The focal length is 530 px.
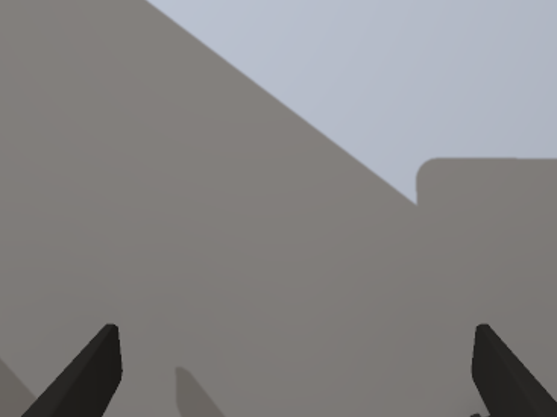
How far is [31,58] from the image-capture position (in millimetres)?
112

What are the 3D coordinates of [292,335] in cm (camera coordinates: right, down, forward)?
(0.3, 3.1, 12.8)

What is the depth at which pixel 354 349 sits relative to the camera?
129 millimetres

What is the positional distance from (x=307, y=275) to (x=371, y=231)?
0.018 m

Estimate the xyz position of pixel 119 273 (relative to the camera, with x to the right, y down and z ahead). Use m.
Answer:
(-0.036, 0.015, 0.125)

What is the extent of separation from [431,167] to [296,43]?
0.040 metres

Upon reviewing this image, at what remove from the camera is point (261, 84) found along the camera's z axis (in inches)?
4.40

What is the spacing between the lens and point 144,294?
0.414 feet

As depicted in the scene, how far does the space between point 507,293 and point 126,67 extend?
3.97 inches

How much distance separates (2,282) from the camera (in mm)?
126

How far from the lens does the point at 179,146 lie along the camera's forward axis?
116 mm

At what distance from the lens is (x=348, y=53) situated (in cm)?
10.9

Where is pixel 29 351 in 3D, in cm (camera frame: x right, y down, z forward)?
(-5.9, 3.4, 13.1)

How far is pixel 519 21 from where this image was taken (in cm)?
10.7

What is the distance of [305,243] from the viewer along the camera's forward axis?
0.399 ft

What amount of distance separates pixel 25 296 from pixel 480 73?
11.4 cm
